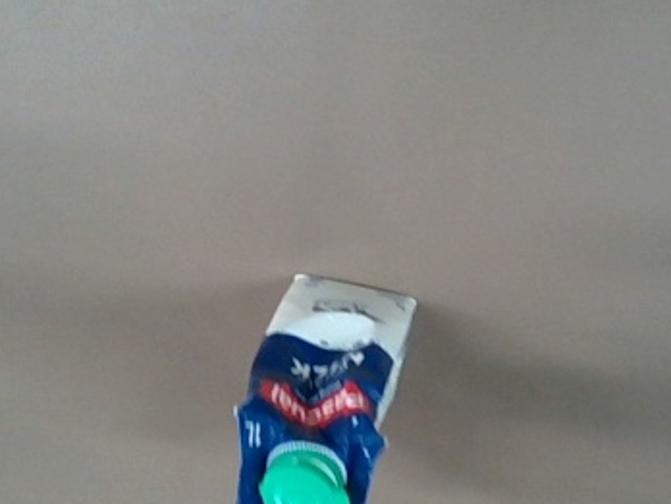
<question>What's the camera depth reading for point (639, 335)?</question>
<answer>~43.2 cm</answer>
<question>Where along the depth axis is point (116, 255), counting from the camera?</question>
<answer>~47.6 cm</answer>
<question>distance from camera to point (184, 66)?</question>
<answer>~44.1 cm</answer>
